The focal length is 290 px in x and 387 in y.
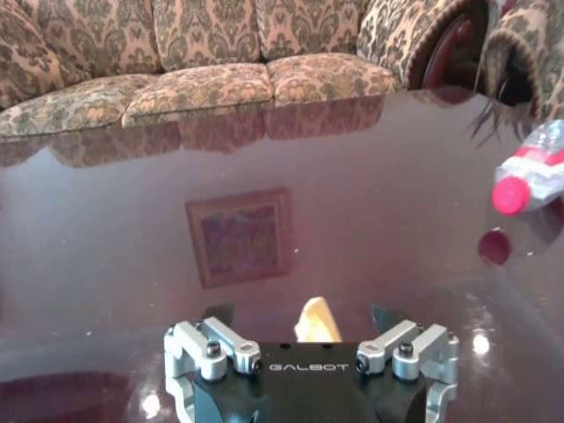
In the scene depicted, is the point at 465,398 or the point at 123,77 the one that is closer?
the point at 465,398

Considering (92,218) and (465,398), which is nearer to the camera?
(465,398)

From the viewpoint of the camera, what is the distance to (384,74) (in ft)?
3.635

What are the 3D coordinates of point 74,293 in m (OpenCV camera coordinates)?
(-0.223, 0.063, 0.303)

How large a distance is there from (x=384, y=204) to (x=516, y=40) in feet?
2.846

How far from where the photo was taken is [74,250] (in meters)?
0.359

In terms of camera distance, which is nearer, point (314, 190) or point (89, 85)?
point (314, 190)

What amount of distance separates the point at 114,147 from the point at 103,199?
0.695 ft

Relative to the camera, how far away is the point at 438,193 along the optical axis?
15.20 inches

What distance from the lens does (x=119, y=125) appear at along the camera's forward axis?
1.036 m

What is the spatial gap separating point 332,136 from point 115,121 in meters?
0.852

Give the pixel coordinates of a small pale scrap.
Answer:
(317, 319)

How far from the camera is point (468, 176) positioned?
0.411m

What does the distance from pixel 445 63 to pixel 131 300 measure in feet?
3.983

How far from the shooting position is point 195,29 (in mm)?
1453

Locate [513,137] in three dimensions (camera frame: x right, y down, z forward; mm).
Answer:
(405, -104, 499)

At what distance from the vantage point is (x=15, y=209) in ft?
1.486

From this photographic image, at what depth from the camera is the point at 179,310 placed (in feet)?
0.893
